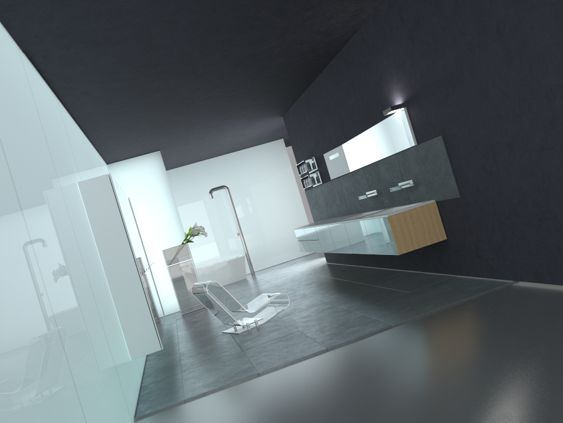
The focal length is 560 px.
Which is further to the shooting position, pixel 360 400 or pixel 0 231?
pixel 360 400

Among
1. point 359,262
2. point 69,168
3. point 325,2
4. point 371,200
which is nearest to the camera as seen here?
point 69,168

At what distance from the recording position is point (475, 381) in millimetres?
3946

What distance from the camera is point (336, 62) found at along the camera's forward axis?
9546mm

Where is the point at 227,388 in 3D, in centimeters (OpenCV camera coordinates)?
(-55, 178, 562)

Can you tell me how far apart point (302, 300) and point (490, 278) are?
3.46 m

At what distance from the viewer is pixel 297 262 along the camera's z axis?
16253 mm

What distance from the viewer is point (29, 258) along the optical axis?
11.0ft

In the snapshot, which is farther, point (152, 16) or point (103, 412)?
point (152, 16)

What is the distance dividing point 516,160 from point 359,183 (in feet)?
14.8

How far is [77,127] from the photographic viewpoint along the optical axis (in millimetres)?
8681

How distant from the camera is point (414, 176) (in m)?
7.94

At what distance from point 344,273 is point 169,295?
174 inches

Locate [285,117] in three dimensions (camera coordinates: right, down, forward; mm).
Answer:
(106, -2290, 13605)

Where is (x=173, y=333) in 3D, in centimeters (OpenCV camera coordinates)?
(-195, 220, 1006)

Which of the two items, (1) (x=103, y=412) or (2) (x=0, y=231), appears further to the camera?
(1) (x=103, y=412)

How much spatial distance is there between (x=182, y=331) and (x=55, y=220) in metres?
5.91

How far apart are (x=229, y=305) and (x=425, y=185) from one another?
11.2 ft

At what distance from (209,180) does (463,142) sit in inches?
456

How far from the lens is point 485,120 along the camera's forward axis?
6.02 meters

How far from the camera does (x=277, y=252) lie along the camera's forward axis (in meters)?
17.5

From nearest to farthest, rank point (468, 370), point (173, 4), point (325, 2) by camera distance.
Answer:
point (468, 370) < point (173, 4) < point (325, 2)

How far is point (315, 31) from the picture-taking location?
7800mm
